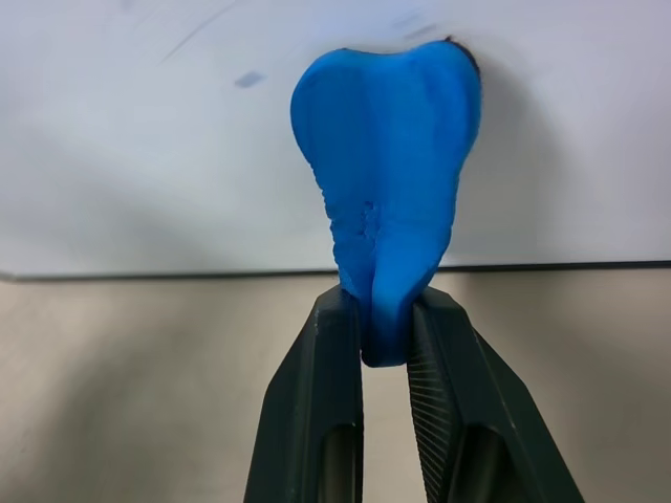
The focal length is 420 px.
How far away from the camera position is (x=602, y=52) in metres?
0.076

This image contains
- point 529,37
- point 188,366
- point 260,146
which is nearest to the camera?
point 529,37

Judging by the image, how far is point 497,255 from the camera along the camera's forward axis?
139 mm

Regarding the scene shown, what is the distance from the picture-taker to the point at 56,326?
7.27 inches

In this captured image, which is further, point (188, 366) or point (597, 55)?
point (188, 366)

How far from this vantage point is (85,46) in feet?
0.273

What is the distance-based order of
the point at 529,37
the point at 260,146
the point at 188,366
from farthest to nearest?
the point at 188,366
the point at 260,146
the point at 529,37

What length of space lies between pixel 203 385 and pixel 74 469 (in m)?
0.060

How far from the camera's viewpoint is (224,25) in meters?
0.078

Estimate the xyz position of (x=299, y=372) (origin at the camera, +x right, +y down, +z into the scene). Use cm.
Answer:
(-0.5, 2.0, 6.8)

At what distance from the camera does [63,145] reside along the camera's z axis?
0.108 m

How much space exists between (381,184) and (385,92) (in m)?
0.017

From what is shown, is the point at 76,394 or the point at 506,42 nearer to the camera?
the point at 506,42

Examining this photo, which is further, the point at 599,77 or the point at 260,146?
the point at 260,146

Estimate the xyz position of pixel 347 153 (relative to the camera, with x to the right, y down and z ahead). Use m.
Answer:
(0.003, -0.019, 0.081)

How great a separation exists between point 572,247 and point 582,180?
0.035m

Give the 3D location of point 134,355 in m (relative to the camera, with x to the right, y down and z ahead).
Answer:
(-0.081, 0.043, 0.170)

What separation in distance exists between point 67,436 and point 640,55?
21.5 cm

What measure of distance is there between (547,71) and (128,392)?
175 mm

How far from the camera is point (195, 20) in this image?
0.078 meters

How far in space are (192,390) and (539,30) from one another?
155 millimetres

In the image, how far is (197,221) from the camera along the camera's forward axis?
0.135 metres

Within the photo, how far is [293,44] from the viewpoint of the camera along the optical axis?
0.270 ft
